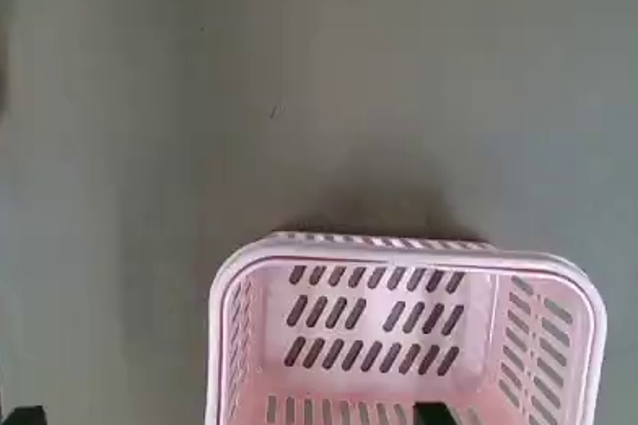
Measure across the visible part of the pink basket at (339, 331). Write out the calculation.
Real size ≈ 27.6 cm
Edge pixels: (208, 366), (596, 388)
Size in the image = √((596 - 208)² + (388 - 366)²) = 389 px
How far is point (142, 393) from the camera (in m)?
0.616
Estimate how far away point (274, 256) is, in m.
0.437
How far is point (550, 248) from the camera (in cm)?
57.7
